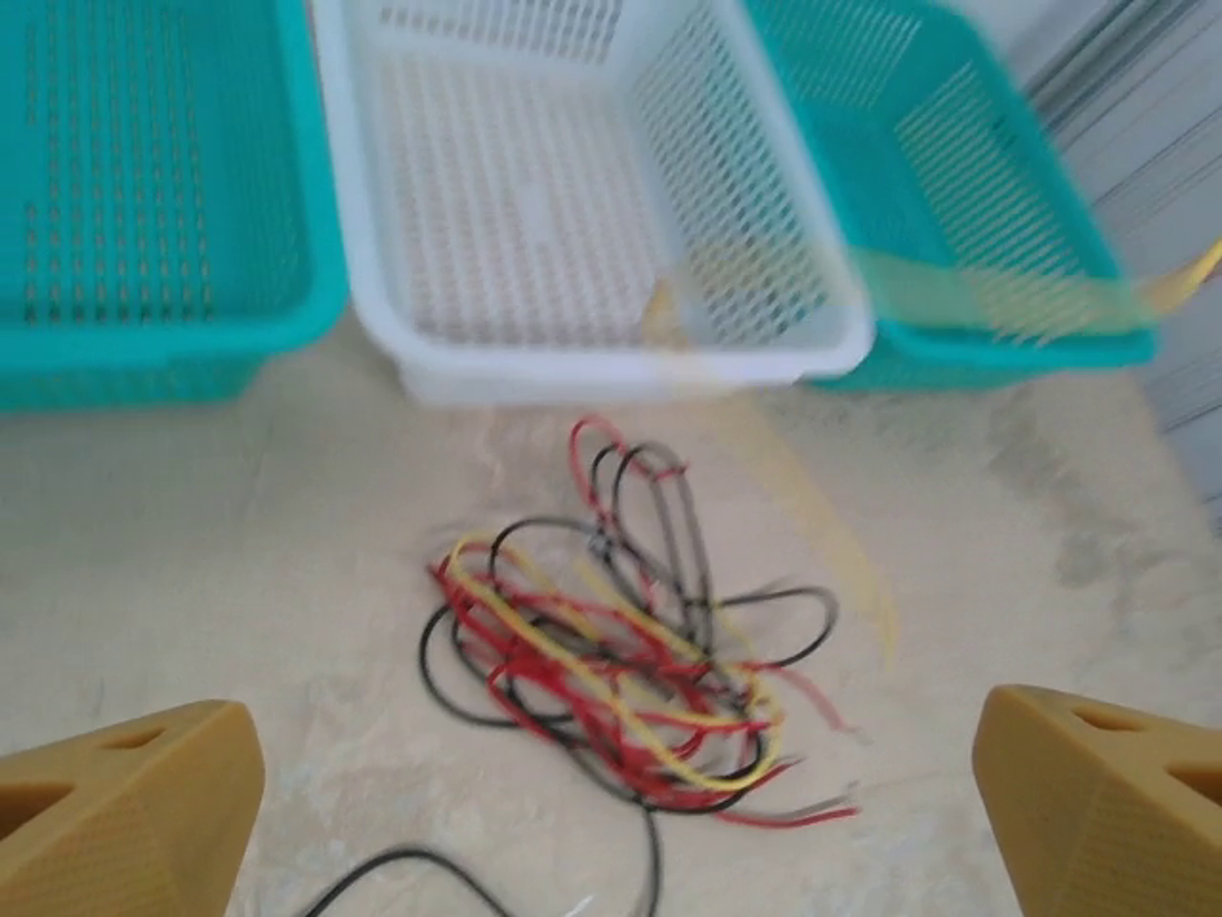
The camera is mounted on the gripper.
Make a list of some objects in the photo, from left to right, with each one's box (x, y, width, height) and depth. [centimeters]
teal plastic basket: [0, 0, 348, 409], 37.8 cm
black wire: [302, 443, 536, 474], 41.1 cm
white plastic basket: [315, 0, 558, 403], 48.0 cm
teal plastic basket: [747, 0, 410, 390], 64.4 cm

